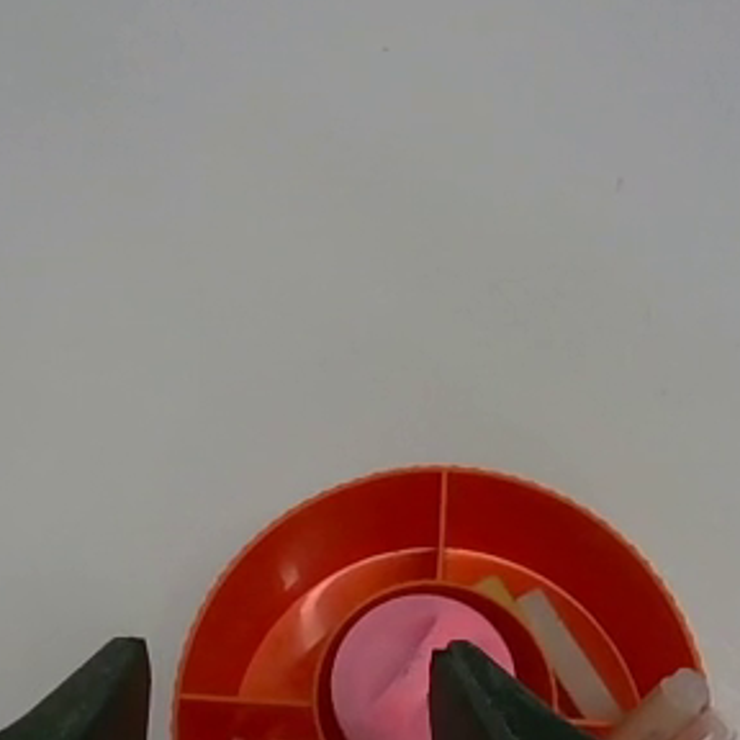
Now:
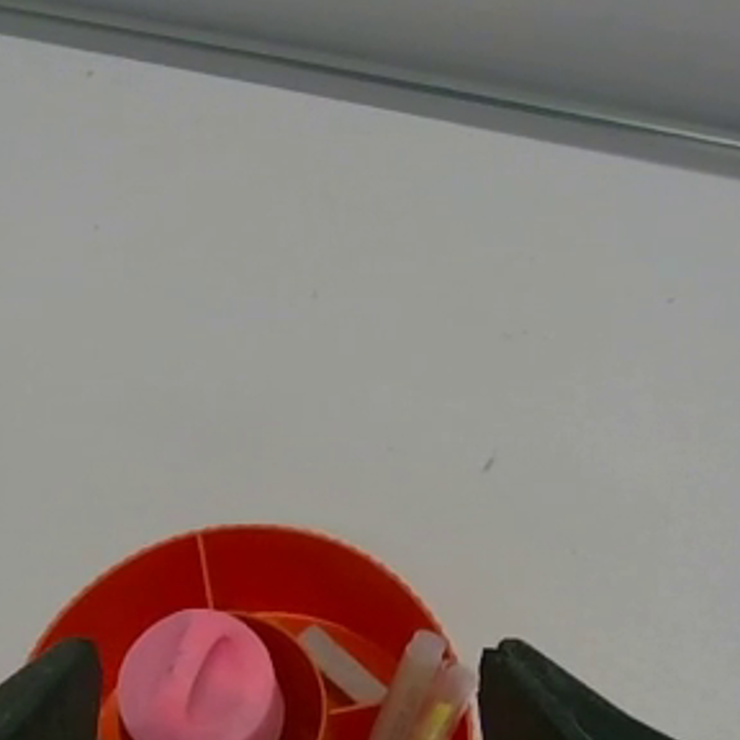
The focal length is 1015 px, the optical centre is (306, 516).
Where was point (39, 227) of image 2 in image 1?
[316, 36]
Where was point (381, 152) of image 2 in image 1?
[734, 18]
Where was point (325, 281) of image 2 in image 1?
[630, 169]
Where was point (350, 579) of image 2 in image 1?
[602, 562]
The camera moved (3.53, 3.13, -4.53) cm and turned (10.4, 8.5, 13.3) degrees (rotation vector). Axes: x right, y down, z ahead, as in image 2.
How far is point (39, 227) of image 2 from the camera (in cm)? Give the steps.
In image 1: (316, 36)
Lens distortion: small
Without the rotation = (316, 36) rotated by (-10.4, -8.5, -13.3) degrees = (84, 265)
Disparity in x = 84 - 39 = 45 px
Pixels from centre = 84 - 306 = -222 px
Depth = (focal length × move right - pixels from centre × move ahead) / disparity = (1015 × 3.53 - (-222) × (-4.53)) / 45 = (3582.95 - 1005.66) / 45 = 2577.29 / 45 = 57.3 cm
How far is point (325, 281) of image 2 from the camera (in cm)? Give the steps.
In image 1: (630, 169)
Lens distortion: small
Without the rotation = (630, 169) rotated by (-10.4, -8.5, -13.3) degrees = (400, 328)
Disparity in x = 400 - 325 = 75 px
Pixels from centre = 400 - 306 = 94 px
Depth = (focal length × move right - pixels from centre × move ahead) / disparity = (1015 × 3.53 - 94 × (-4.53)) / 75 = (3582.95 - (-425.82)) / 75 = 4008.77 / 75 = 53.5 cm
